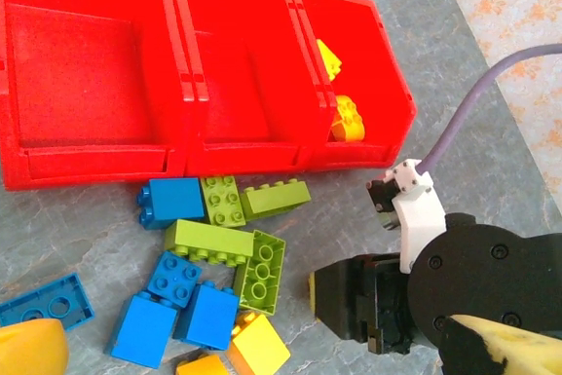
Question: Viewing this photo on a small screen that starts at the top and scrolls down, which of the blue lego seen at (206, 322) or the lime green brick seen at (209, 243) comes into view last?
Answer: the blue lego

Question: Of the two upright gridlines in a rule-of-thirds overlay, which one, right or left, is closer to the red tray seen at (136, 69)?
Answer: left

